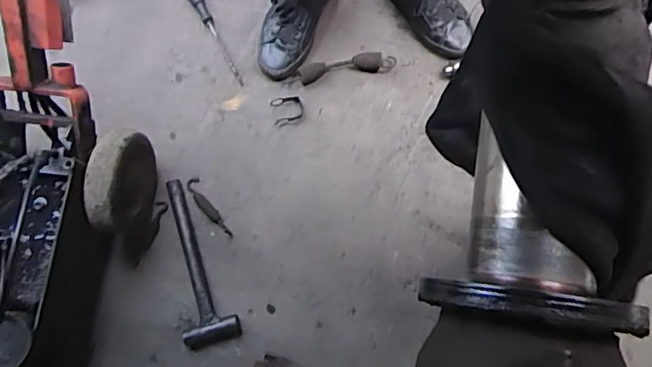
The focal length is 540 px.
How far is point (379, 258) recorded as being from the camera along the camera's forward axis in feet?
3.086

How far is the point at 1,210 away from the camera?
0.824 metres

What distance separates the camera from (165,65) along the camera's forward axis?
1.001 meters

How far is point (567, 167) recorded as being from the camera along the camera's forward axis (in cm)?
33.9

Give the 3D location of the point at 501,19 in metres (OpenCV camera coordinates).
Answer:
(0.108, -0.102, 0.334)

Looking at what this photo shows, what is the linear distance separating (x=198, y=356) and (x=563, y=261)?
2.328 ft

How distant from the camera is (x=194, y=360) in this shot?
91.1cm

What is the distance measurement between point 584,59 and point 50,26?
72.3 cm

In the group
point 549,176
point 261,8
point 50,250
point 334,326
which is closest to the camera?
point 549,176

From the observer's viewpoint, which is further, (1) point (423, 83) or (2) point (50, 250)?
(1) point (423, 83)

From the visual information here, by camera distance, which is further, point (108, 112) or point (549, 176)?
point (108, 112)

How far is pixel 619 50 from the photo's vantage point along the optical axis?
331mm

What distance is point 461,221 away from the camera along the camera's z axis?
94.1 cm

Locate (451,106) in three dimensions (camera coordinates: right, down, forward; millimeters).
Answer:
(120, -73, 515)

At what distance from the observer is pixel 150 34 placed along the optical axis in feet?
3.339

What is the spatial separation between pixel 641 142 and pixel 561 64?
66 mm

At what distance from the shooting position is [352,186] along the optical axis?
3.158 ft

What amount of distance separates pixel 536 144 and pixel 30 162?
76.0cm

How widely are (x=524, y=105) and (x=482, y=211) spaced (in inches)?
3.57

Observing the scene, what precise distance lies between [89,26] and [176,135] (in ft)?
0.885

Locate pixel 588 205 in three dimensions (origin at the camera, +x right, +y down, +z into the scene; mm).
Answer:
(167, 14, 344)

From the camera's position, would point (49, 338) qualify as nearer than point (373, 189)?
Yes

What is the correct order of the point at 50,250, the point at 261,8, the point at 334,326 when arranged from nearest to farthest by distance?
the point at 50,250, the point at 334,326, the point at 261,8
